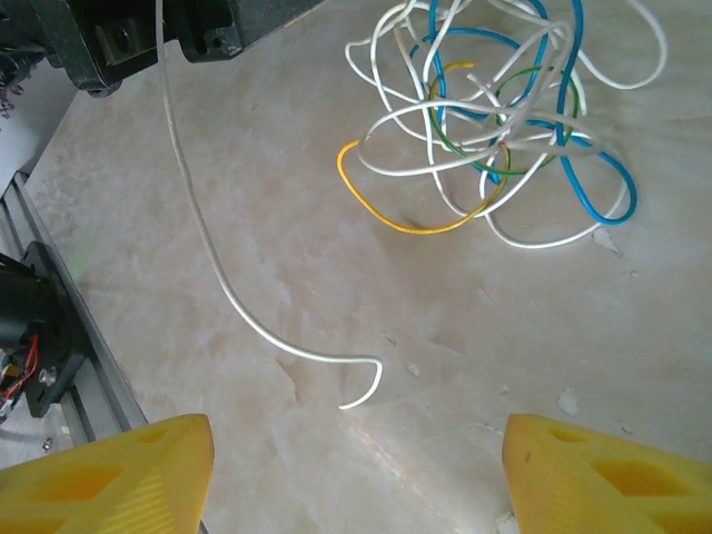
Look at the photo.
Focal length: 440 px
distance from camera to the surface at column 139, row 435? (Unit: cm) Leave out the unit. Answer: 7.9
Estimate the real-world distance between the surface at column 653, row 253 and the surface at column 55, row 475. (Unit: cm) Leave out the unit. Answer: 15.8
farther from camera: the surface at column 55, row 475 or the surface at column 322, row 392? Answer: surface at column 322, row 392
